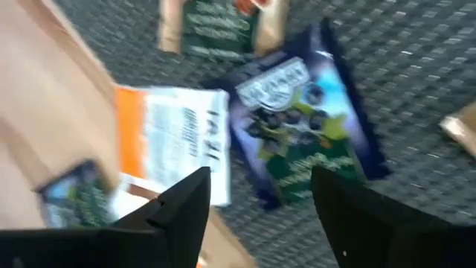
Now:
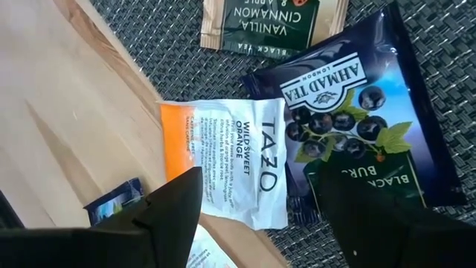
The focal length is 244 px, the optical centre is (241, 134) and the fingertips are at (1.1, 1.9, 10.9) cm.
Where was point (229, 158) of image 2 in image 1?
[177, 141]
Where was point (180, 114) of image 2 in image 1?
[135, 99]
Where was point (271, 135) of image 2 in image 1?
[216, 123]
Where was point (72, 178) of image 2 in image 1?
[22, 161]
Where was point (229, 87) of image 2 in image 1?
[184, 82]
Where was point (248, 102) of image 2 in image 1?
[196, 92]
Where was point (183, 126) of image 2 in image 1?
[138, 111]
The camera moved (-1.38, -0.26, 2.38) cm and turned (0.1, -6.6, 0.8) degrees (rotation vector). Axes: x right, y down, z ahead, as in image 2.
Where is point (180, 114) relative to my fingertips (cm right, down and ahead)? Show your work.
In image 1: (135, 99)
Lens distortion: too large to triangulate
Depth ~ 13.3 cm
Right of the camera = (x - centre x) * depth / focal length = (180 - 241) * 13.3 / 244 = -3.3 cm
Down from the camera = (y - centre y) * depth / focal length = (114 - 134) * 13.3 / 244 = -1.1 cm
Offset = (right, down, depth) - fingertips = (-3.3, -1.1, 13.3) - (1.1, 1.9, 10.9) = (-4.4, -3.0, 2.4) cm
If I closed now, would that point be between the fingertips? no
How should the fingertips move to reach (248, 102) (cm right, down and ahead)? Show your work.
In image 1: (196, 92)
Lens distortion: small
With the camera's turn undone = (196, 92) rotated by (-0.1, 6.6, -0.8) degrees = (224, 93)
Parallax in x = 224 - 248 = -24 px
Pixels from centre = 224 - 241 = -17 px
Depth = (focal length * move right - pixels from centre * move ahead) / parallax = (244 * (-1.38) - (-17) * 2.38) / (-24) = (-336.72 - (-40.46)) / (-24) = -296.26 / (-24) = 12.3 cm
Right of the camera = (x - centre x) * depth / focal length = (248 - 241) * 12.3 / 244 = 0.4 cm
Down from the camera = (y - centre y) * depth / focal length = (102 - 134) * 12.3 / 244 = -1.6 cm
Offset = (right, down, depth) - fingertips = (0.4, -1.6, 12.3) - (1.1, 1.9, 10.9) = (-0.7, -3.5, 1.4) cm
If I closed now, would that point be between the fingertips? no
